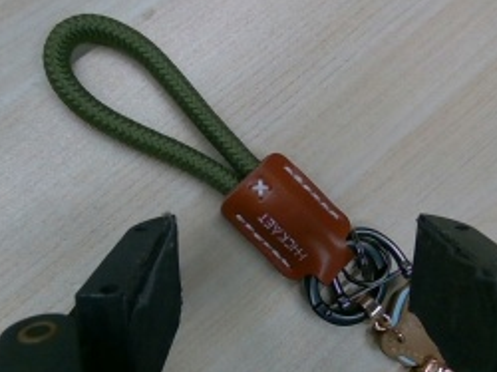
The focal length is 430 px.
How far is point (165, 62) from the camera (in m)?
0.120
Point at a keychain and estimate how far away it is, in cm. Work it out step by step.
Pixel: (348, 261)
Edge pixels: (253, 243), (307, 177)
Span in the image = sqrt((307 - 253)^2 + (243 - 177)^2) = 85 px
Actual span: about 2.4 cm
Distance from the camera = focal length * actual span / span in the image = 430 * 2.4 / 85 = 12.1 cm
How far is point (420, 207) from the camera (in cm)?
14.3
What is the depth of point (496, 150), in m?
0.153
